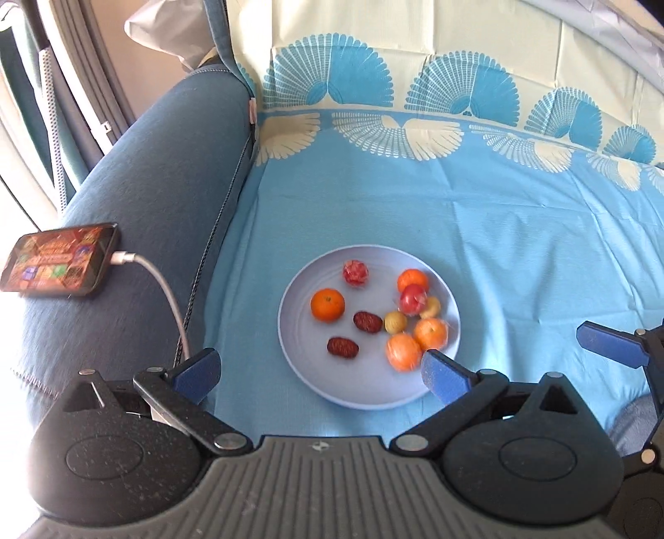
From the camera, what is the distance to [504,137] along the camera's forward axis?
54.4cm

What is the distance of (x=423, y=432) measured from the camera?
0.209 ft

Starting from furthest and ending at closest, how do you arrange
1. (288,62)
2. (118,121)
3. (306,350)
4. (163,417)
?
(118,121) → (288,62) → (306,350) → (163,417)

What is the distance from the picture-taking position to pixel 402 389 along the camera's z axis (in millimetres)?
290

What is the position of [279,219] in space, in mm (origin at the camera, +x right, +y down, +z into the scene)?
(-63, -83, 436)

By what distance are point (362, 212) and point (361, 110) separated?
277mm

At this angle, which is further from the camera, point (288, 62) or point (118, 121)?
point (118, 121)

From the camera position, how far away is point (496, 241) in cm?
40.0

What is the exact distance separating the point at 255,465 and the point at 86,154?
0.893 meters

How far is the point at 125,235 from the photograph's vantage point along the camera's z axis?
9.85 inches

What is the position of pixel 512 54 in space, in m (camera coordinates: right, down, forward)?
(0.398, -0.471, 0.430)

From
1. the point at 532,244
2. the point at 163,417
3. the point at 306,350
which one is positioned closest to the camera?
the point at 163,417

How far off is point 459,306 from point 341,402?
0.187 meters

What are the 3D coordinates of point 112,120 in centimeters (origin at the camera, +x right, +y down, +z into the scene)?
(-61.8, -46.1, 66.0)

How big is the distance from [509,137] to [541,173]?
0.126m

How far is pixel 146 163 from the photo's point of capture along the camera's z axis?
31.0 cm

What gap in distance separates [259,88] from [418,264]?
466 mm

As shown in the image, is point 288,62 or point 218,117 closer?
point 218,117

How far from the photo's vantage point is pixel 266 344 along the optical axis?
32.5cm

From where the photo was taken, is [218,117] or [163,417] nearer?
[163,417]

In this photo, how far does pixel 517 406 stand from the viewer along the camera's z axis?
0.077m

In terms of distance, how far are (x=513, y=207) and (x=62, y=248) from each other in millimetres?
613

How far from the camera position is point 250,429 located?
10.89 inches
